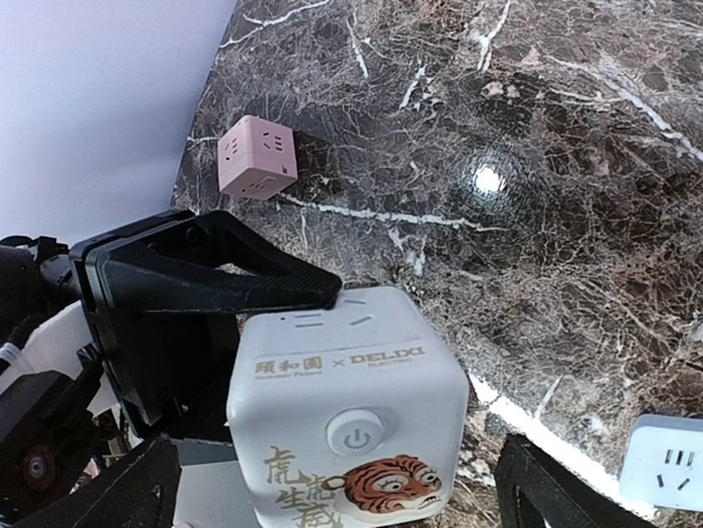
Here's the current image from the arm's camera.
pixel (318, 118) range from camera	0.355 meters
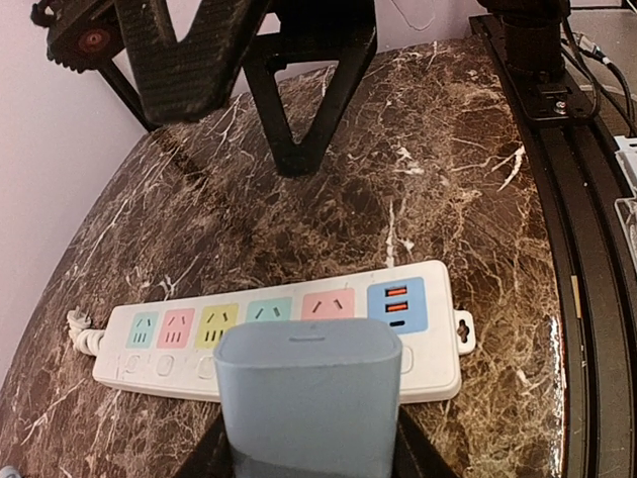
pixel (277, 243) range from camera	0.302 meters
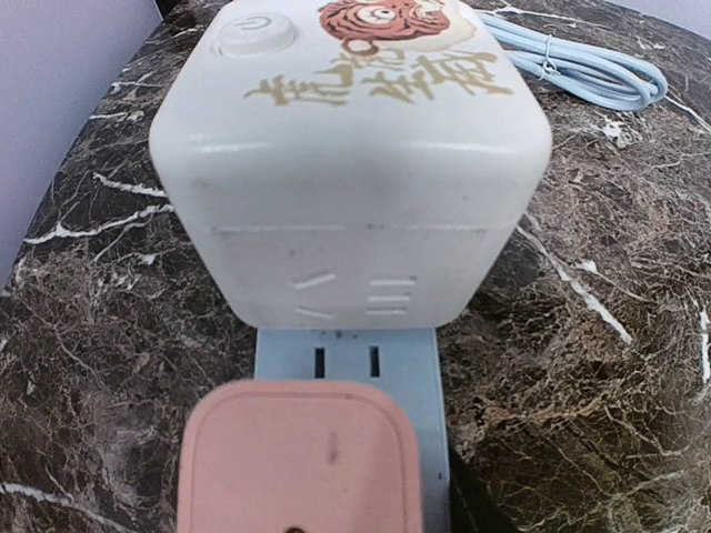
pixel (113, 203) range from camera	0.204 meters
